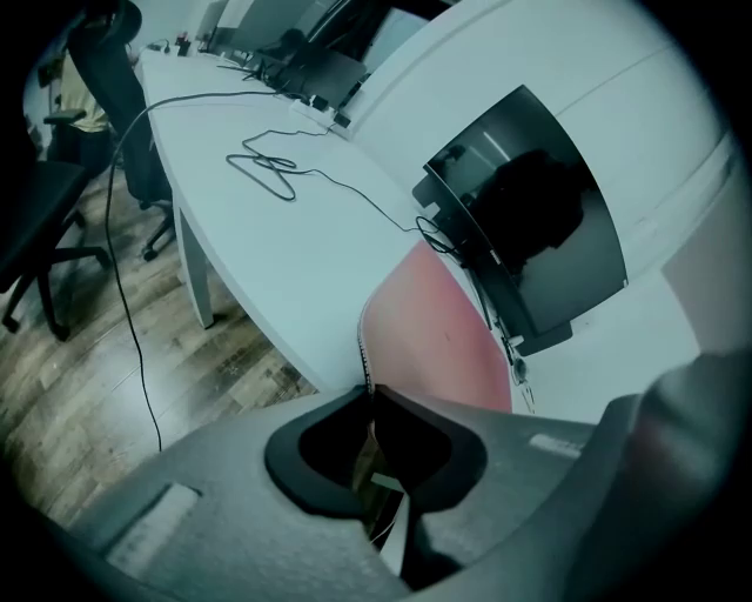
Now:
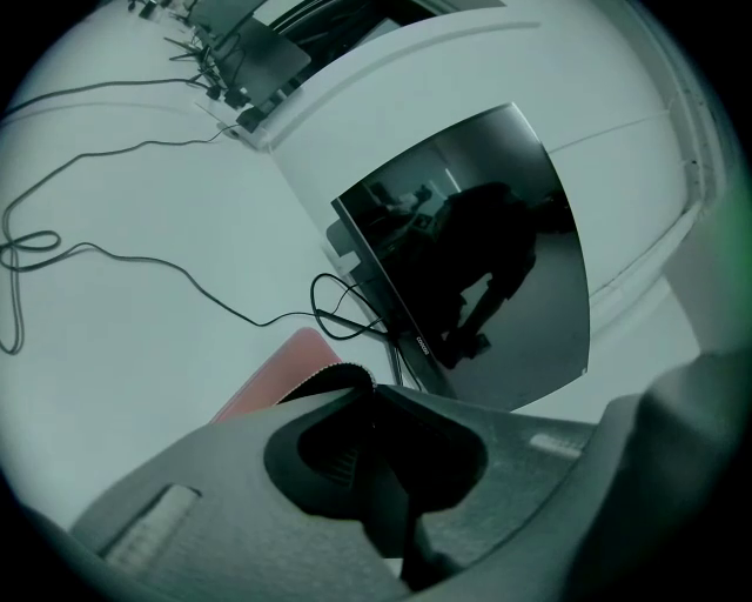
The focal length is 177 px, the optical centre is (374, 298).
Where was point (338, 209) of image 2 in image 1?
[429, 171]
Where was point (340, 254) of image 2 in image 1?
[424, 206]
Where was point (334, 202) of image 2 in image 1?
[425, 167]
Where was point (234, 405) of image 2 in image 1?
[408, 257]
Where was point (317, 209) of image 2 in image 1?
[401, 178]
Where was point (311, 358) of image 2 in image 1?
[430, 254]
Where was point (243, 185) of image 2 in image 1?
[359, 161]
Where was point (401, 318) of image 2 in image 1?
[477, 238]
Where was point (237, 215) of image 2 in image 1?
[368, 177]
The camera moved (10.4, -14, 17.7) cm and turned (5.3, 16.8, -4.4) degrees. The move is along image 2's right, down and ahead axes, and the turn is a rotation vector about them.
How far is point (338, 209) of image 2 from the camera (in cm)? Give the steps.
Same point in image 1: (429, 171)
Lens distortion: too large to triangulate
Depth ≈ 28.0 cm
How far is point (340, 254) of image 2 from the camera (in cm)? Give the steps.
Same point in image 1: (424, 206)
Lens distortion: too large to triangulate
Depth ≈ 41.4 cm
